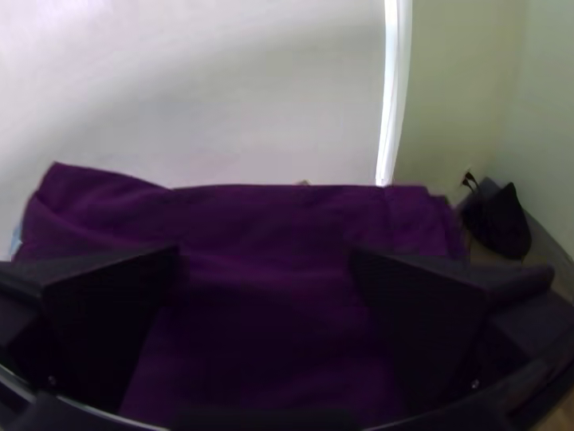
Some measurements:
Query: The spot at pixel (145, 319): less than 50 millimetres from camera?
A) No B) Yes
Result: A
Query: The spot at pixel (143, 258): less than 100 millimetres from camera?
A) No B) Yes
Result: B
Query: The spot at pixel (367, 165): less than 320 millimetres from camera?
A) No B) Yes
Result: A
